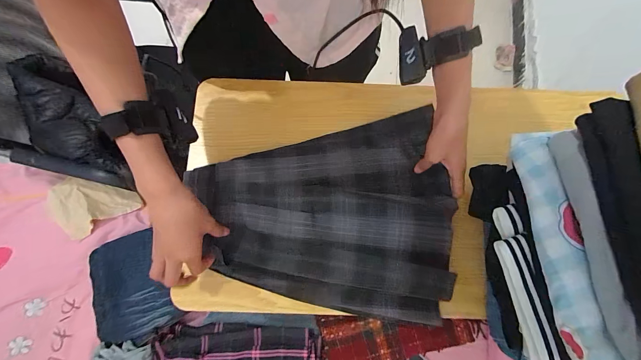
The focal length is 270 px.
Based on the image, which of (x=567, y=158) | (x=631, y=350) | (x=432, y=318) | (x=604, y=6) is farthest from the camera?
(x=604, y=6)

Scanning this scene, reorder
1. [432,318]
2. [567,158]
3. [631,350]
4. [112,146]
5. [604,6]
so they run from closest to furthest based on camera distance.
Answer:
1. [631,350]
2. [567,158]
3. [432,318]
4. [112,146]
5. [604,6]

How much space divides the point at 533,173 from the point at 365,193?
224 mm

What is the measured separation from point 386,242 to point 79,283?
32.50 inches

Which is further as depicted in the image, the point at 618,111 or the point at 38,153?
the point at 38,153

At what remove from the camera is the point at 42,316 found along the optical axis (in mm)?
709

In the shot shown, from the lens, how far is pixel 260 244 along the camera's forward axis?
0.414 m

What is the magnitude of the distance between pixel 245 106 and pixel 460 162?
1.205 ft

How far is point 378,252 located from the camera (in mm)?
433

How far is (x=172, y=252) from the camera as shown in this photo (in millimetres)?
333

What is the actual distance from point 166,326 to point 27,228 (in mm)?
548

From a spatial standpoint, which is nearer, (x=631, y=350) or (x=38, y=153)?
(x=631, y=350)

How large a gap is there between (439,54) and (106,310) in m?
0.873

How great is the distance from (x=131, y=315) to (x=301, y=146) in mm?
592

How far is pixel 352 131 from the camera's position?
48.2 centimetres

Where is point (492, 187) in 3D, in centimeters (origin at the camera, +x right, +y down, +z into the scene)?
(24.7, 1.1, 39.5)

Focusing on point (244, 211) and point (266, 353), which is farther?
point (266, 353)

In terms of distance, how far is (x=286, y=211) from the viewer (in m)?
0.435

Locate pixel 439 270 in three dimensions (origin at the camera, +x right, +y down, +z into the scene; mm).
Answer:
(181, 137, 418)

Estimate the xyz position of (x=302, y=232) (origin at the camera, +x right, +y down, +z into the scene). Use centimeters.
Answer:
(-2.8, 8.4, 43.3)

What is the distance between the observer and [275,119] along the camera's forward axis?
500mm

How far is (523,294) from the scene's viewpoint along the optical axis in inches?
11.89

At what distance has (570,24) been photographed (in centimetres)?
115.4
